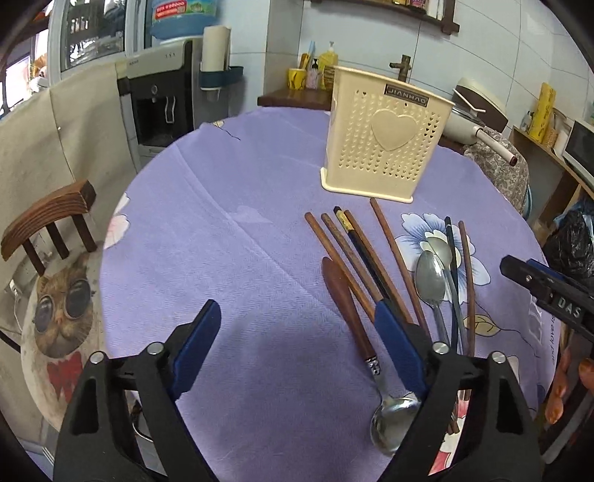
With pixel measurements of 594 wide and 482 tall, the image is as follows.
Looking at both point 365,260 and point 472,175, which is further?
point 472,175

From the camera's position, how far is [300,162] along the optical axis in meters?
0.333

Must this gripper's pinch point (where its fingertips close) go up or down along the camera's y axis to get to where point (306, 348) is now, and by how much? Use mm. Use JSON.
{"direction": "down", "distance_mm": 42}

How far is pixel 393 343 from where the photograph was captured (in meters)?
0.086

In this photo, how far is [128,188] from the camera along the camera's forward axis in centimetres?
26.1

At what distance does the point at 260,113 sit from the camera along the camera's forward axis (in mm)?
489

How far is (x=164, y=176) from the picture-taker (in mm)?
283

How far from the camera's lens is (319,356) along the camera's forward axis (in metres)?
0.144

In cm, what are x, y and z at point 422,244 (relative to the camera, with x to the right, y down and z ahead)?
(14.5, 0.6, 23.5)

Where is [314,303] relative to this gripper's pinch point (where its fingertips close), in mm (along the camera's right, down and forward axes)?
(14, 15, 44)

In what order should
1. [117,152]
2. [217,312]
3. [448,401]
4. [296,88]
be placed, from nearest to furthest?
[448,401]
[217,312]
[117,152]
[296,88]

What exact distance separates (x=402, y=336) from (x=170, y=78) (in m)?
0.857

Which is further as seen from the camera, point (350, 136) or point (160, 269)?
point (350, 136)

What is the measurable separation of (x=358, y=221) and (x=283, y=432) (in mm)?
218

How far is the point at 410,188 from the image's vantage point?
27.8cm

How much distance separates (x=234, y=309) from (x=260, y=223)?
0.098m

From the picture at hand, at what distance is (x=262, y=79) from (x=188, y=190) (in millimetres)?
736

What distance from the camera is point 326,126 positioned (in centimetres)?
46.7

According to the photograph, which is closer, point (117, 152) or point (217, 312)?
point (217, 312)

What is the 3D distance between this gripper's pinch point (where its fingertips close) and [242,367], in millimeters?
63

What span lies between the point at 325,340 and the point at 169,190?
25.6 centimetres

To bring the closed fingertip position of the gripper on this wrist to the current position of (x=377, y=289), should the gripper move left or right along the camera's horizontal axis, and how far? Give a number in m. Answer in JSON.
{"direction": "right", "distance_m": 0.071}

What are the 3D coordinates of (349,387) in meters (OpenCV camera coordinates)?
(0.036, 0.100, 0.129)

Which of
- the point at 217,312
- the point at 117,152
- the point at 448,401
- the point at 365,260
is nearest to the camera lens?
the point at 448,401

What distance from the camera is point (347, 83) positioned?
0.614 feet

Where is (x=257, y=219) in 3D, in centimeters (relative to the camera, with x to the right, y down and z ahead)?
(-4.1, -2.1, 23.5)

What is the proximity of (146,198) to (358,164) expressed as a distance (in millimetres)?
271
